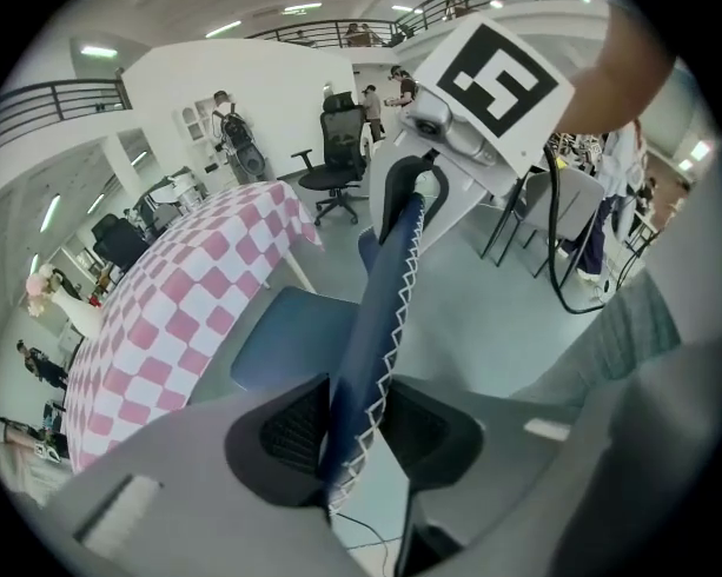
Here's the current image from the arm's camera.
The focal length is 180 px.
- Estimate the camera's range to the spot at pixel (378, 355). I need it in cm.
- 7.9 cm
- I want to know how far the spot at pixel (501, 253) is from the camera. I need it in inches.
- 45.0 in
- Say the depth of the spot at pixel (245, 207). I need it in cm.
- 43.0 cm
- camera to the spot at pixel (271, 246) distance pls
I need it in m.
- 0.545 m
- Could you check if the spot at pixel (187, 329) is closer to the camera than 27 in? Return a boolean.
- true
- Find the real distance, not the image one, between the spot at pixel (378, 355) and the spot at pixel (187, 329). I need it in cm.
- 50.7 cm
